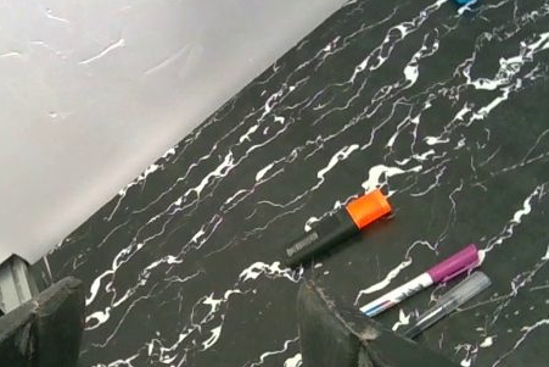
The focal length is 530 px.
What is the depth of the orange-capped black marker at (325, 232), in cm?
47.9
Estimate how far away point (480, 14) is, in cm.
56.0
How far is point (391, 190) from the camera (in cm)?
49.1
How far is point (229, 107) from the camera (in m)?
0.68
